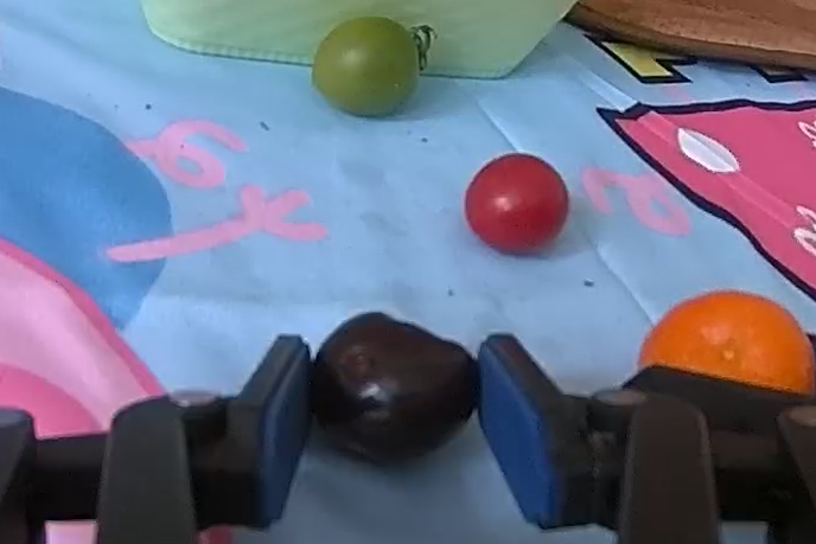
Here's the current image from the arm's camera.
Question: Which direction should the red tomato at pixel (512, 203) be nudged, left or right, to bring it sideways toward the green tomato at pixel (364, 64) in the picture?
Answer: left

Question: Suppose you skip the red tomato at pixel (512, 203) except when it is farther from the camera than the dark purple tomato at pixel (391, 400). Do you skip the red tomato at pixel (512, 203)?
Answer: no

